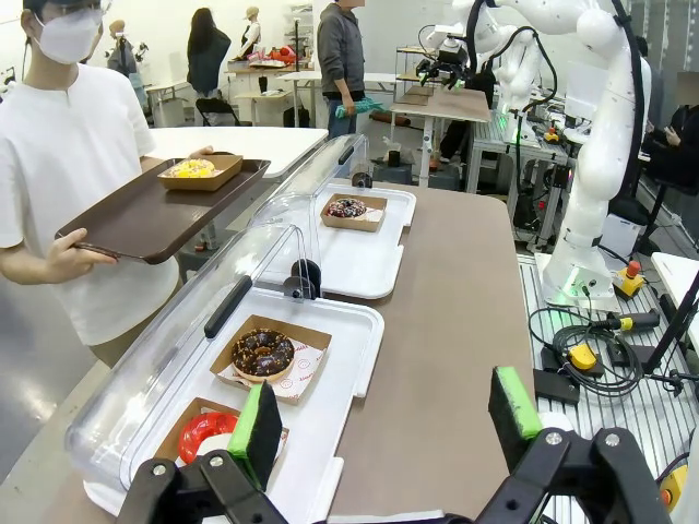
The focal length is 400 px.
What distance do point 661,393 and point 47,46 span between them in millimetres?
1352

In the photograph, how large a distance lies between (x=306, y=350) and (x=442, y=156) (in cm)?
283.7

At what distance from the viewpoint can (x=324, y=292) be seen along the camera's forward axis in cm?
71.6

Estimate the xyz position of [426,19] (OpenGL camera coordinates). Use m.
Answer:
(0.803, 2.587, -3.500)

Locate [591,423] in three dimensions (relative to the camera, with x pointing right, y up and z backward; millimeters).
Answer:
(475, -304, -633)

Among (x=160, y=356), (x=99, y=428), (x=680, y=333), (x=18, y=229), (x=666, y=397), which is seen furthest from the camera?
(x=680, y=333)

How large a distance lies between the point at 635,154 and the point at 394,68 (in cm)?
366.6

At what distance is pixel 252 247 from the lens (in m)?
0.518

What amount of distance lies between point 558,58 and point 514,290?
4.055m

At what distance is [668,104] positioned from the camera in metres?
2.543

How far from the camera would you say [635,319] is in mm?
814

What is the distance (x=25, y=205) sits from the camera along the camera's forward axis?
0.477 m

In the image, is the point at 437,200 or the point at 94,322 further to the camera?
the point at 437,200

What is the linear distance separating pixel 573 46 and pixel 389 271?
4.217 m

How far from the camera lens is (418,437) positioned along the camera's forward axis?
19.09 inches

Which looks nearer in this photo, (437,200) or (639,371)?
(639,371)

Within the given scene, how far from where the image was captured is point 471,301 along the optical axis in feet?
2.343

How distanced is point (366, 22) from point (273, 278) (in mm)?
3840

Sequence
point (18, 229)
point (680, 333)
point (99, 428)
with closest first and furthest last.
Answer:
point (99, 428)
point (18, 229)
point (680, 333)

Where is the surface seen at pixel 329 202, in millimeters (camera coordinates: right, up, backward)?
(-49, 162, -969)

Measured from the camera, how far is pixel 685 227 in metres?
2.879

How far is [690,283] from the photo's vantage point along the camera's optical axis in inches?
34.05
